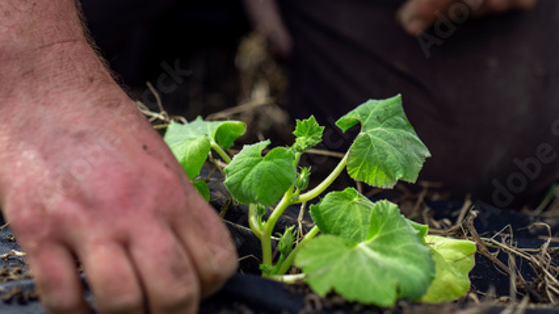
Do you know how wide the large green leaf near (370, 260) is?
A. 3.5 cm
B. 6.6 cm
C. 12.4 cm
B
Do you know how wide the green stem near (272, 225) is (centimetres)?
0.6 cm.
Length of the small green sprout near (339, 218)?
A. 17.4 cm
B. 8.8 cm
A
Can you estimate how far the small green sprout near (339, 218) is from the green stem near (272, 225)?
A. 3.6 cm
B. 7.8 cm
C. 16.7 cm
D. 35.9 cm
A
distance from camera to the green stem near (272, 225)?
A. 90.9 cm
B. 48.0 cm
B
